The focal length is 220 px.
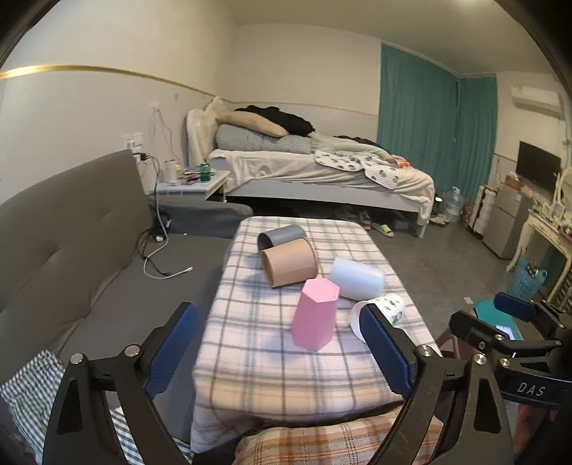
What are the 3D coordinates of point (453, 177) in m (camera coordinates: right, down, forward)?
(3.141, -1.212, 2.869)

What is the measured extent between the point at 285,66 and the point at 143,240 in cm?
302.0

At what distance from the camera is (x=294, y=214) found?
1.951 m

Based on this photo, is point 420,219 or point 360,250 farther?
point 420,219

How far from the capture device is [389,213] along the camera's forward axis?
2.140m

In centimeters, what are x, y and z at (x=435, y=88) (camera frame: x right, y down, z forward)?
(258.9, -256.9, 219.8)

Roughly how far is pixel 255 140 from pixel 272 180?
419 mm

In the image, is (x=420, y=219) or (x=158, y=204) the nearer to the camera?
(x=158, y=204)

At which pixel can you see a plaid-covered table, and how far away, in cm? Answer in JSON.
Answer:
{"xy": [272, 361], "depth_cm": 28.3}

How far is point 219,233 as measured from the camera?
1.000 metres

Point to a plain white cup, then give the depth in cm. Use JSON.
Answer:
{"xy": [358, 279], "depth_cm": 37.0}

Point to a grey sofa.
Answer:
(72, 250)

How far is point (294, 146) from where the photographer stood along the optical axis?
1721mm

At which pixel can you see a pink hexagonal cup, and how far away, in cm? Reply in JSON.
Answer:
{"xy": [315, 317], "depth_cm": 27.6}

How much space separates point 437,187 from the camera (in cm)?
301.4

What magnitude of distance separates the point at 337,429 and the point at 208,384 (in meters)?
0.175

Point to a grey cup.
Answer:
(281,238)

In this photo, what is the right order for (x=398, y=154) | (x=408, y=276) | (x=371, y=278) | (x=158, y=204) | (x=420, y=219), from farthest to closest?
(x=398, y=154) → (x=420, y=219) → (x=408, y=276) → (x=158, y=204) → (x=371, y=278)

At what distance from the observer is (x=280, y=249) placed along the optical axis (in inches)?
16.20

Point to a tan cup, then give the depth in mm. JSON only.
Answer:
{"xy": [290, 263], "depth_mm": 396}

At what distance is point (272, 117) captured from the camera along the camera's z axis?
172.8cm

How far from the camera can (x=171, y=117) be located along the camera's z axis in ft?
4.021

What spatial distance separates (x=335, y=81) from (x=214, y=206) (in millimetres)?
2844
